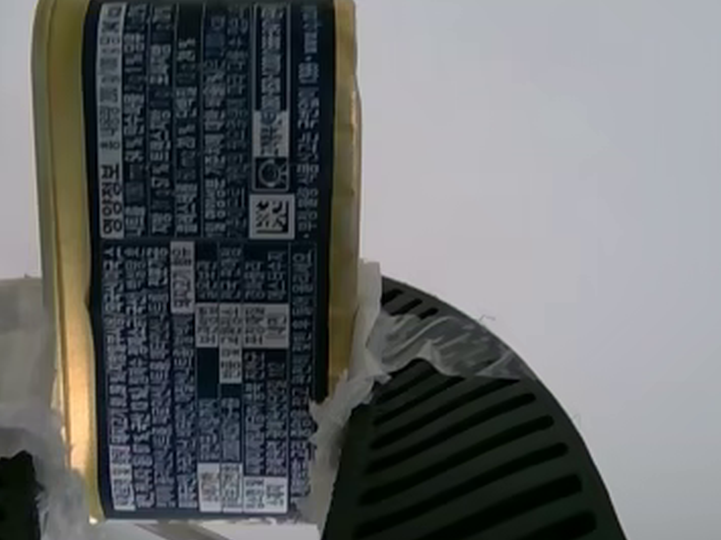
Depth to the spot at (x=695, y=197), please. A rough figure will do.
~73 centimeters
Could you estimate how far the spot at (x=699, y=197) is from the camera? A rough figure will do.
~73 centimeters
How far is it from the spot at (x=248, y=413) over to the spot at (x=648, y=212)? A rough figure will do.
~70 centimeters
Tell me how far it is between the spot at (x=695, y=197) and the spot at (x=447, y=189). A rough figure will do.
~22 centimeters
